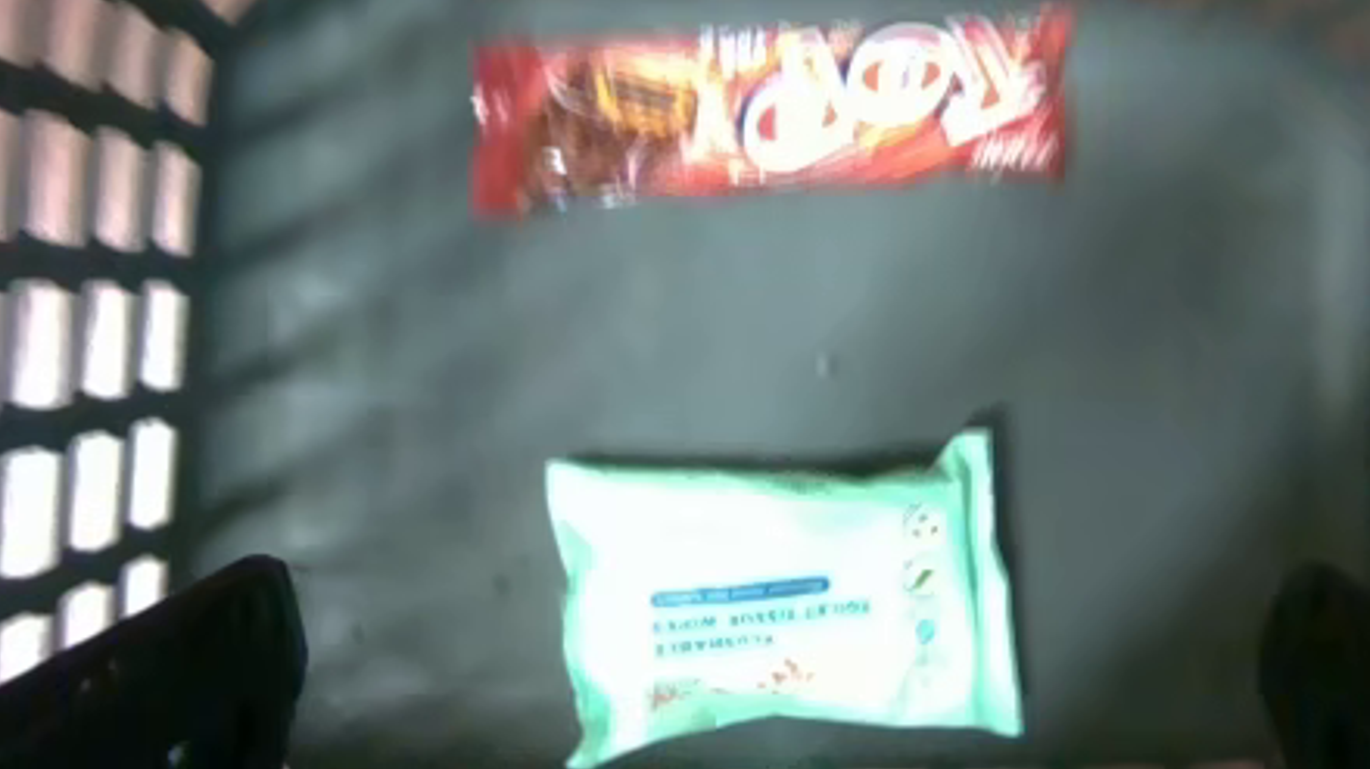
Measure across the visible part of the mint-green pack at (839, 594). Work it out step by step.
Physical size ~ 12.7 cm
Edges: (566, 615), (1007, 582)
Apparent size = sqrt((1007 - 566)**2 + (615 - 582)**2) = 442 px
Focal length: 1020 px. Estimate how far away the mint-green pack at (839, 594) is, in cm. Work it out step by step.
Depth = focal length * physical size / apparent size = 1020 * 12.7 / 442 = 29.3 cm
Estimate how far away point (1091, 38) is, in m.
0.32
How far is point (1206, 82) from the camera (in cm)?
32.7
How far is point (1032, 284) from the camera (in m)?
0.32
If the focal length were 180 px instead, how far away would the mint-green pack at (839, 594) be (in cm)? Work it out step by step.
Depth = focal length * physical size / apparent size = 180 * 12.7 / 442 = 5.2 cm
